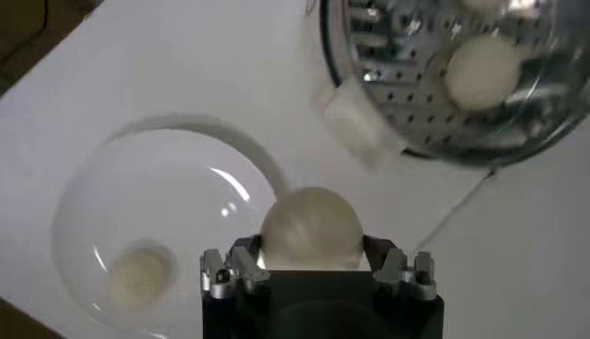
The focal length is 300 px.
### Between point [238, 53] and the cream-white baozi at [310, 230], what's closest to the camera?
the cream-white baozi at [310, 230]

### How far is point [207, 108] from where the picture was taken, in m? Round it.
~0.44m

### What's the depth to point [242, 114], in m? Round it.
~0.45m

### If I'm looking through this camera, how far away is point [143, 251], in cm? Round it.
~45cm

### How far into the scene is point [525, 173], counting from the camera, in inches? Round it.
~22in

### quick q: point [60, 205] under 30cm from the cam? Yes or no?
no

